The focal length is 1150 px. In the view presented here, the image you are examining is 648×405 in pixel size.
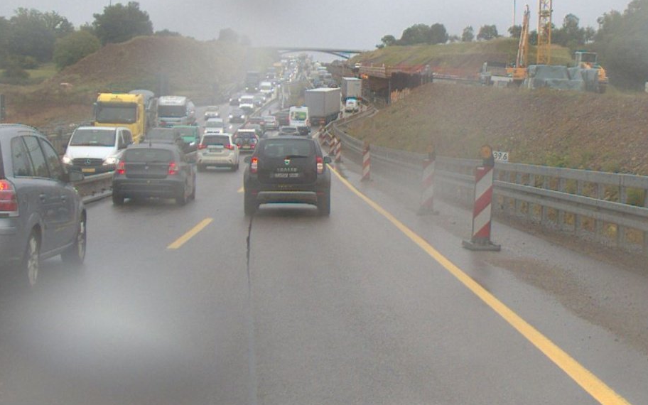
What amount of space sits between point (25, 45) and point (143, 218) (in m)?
16.0

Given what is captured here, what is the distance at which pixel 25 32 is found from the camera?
33.6 ft

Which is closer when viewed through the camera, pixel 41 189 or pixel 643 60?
pixel 41 189

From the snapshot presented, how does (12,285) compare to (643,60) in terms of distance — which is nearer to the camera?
(12,285)

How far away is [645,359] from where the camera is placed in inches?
333

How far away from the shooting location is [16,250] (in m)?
10.5

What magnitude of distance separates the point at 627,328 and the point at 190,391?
4423 millimetres

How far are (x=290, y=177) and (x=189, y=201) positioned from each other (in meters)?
4.54

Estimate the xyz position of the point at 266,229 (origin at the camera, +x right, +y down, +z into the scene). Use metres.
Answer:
(-1.16, 0.49, 22.94)

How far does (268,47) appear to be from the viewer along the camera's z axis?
22.8 metres

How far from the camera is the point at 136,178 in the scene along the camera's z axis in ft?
85.3

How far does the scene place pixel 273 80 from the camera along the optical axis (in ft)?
75.3

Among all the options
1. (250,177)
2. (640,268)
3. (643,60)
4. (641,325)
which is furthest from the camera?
(250,177)

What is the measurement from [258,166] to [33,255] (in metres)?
12.5

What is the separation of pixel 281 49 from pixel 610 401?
16710 millimetres

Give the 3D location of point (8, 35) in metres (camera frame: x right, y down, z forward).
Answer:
(-2.82, -1.42, 10.17)

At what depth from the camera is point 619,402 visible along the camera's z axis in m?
7.02

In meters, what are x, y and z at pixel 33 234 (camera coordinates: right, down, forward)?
(-2.83, 0.29, 11.19)

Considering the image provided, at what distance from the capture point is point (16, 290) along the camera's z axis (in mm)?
10553

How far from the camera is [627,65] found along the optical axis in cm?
1676

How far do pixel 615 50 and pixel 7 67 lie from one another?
9815mm

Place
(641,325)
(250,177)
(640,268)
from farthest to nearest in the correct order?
(250,177) → (640,268) → (641,325)
